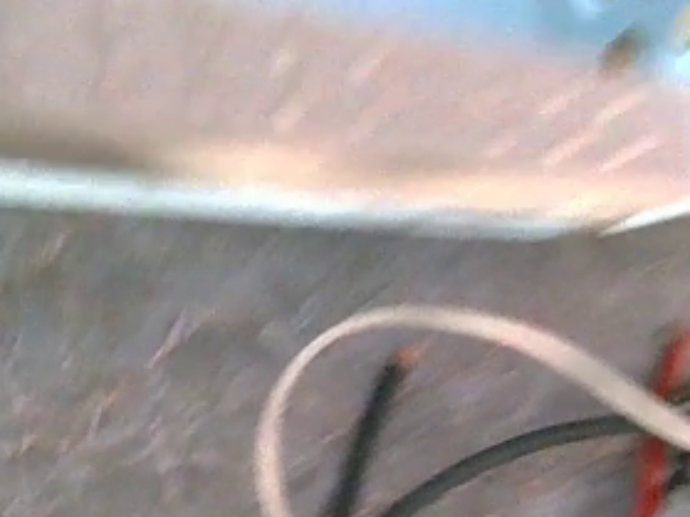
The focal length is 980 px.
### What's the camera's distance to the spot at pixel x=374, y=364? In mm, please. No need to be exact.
165 millimeters

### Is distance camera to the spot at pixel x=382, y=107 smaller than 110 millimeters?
Yes

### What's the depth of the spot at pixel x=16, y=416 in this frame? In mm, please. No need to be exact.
134 millimeters

